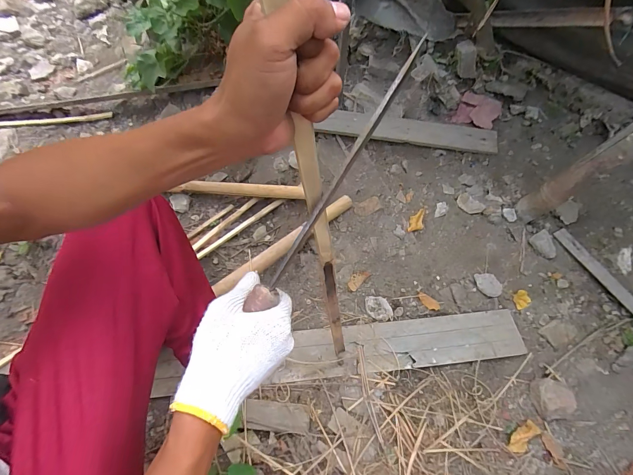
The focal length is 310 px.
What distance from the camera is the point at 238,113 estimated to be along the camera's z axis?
215 millimetres

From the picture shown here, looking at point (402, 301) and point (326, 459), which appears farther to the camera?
point (402, 301)

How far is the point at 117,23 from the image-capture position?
130.3cm

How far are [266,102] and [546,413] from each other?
2.695ft

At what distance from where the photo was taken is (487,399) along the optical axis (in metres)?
0.685

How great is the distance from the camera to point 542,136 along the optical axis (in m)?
0.999

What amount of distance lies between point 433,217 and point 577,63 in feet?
2.206

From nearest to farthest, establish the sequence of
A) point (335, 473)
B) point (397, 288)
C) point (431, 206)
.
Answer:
1. point (335, 473)
2. point (397, 288)
3. point (431, 206)

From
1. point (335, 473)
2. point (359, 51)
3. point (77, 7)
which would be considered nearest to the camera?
point (335, 473)

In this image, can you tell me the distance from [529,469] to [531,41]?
3.856 ft

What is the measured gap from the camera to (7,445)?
1.213 feet

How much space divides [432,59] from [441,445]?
1.125 m

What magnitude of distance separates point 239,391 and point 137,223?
29.1 centimetres

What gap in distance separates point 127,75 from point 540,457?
162.9cm

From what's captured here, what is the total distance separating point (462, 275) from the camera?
833 millimetres

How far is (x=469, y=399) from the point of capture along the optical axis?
684mm

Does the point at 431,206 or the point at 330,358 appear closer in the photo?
the point at 330,358

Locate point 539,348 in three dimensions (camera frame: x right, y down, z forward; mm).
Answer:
(528, 262, 744)

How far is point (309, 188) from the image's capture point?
324mm

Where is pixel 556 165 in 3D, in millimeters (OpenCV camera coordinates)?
(743, -223, 974)

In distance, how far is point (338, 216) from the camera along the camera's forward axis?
2.892 feet

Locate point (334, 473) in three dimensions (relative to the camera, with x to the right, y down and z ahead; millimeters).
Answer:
(35, 457, 610)

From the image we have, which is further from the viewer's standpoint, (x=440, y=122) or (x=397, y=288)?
(x=440, y=122)
